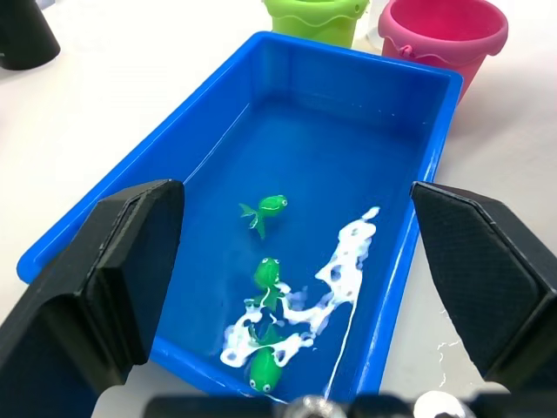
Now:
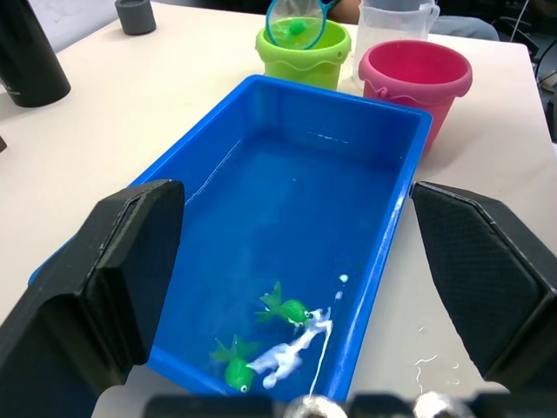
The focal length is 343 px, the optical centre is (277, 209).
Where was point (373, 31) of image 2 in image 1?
out of view
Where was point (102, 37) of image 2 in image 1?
out of view
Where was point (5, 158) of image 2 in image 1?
out of view
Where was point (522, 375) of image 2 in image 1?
on the gripper
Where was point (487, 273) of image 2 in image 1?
on the gripper
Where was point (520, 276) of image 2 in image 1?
on the gripper
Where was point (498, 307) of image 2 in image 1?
on the gripper
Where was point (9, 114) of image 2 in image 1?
out of view
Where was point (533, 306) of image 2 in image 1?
on the gripper
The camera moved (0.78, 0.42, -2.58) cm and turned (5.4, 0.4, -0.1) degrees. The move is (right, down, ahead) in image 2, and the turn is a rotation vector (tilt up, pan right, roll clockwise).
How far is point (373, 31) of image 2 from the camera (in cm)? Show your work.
In image 1: out of view, so can't triangulate
Depth ≈ 43.4 cm
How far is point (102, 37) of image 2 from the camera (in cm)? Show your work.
In image 1: out of view, so can't triangulate
Depth ≈ 70.4 cm
